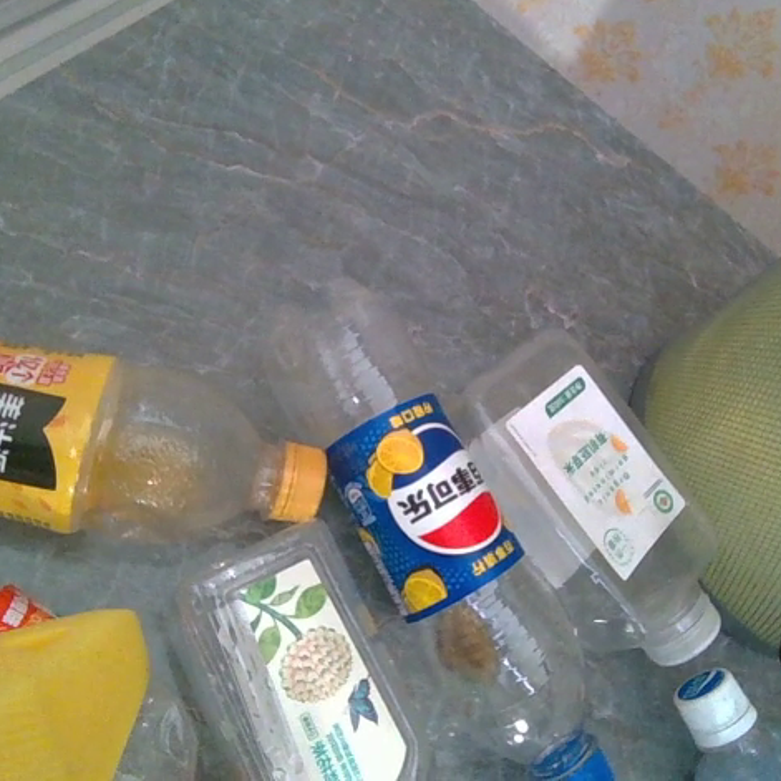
**Question:** If you're looking at the yellow-label bottle at (x=57, y=441) in the image and want to look at the blue-labelled bottle at (x=349, y=375) next, which way do you shift your gaze, right or left? Format: JSON
**Answer:** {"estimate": "right"}

**Question:** Suppose I mirror this picture across its vertical axis. Would the yellow-label bottle at (x=57, y=441) then appear on the left or right? Format: JSON
**Answer:** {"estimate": "right"}

